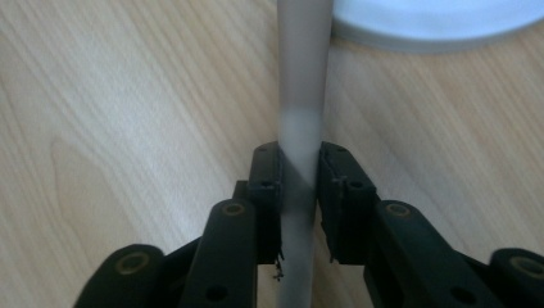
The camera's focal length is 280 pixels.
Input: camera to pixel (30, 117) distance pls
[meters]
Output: About 0.117m.
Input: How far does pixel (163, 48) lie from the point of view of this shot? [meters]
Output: I'd estimate 0.120m.
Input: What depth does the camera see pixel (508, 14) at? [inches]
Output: I'd say 4.5in.
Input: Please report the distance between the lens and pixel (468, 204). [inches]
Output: I'd say 4.8in.
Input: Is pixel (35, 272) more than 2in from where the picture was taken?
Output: yes
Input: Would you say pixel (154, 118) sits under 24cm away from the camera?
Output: yes
